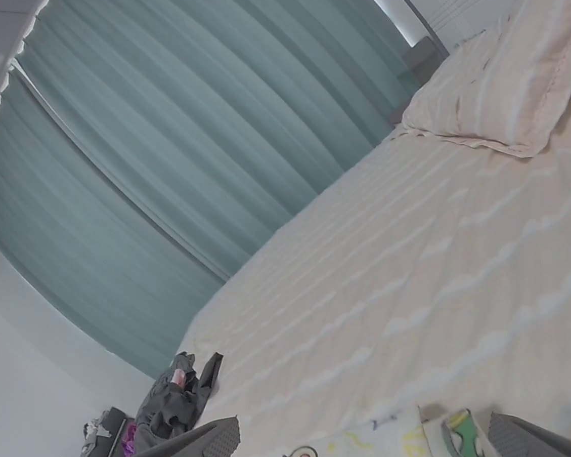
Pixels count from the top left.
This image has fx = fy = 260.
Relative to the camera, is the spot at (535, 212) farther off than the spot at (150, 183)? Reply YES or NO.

NO

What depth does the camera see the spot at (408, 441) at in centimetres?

Estimated at 11.0 centimetres.

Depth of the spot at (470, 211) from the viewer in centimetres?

The camera is 27.7 centimetres from the spot at (470, 211).

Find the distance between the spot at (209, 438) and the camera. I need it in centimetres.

Around 6.8 centimetres.

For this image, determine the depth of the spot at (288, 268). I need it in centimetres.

Around 72.6 centimetres.

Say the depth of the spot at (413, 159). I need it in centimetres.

Close to 58.8 centimetres.

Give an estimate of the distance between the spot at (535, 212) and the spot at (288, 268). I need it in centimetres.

Estimated: 60.4 centimetres.

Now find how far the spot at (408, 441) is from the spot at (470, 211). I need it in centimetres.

Somewhere around 27.7 centimetres.

